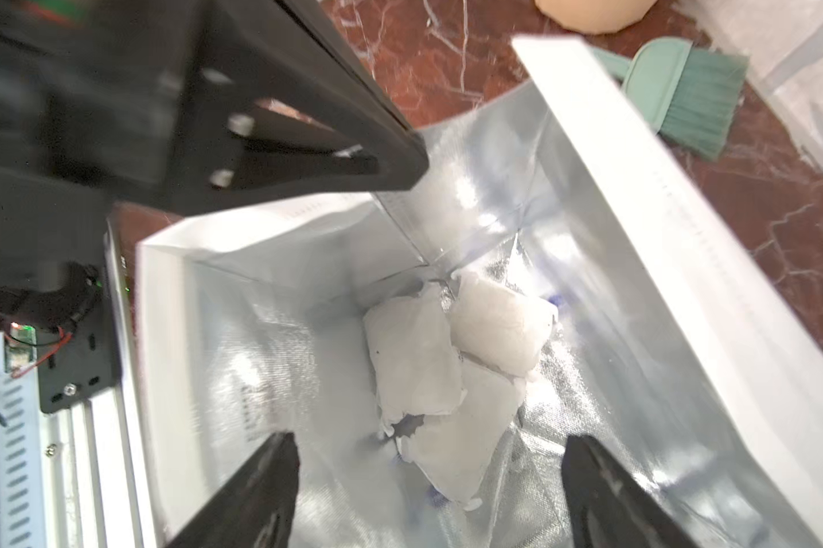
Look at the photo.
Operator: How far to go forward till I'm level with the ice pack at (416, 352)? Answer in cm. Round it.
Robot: around 20 cm
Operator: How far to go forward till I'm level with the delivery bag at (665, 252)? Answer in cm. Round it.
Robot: around 3 cm
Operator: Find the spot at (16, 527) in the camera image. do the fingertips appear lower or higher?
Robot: higher
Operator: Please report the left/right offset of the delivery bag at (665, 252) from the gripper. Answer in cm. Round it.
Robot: right: 6 cm
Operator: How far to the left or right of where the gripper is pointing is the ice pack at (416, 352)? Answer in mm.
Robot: left: 14 mm
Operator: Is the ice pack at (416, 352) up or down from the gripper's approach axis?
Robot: down
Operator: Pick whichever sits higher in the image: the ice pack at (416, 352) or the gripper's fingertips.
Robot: the ice pack at (416, 352)
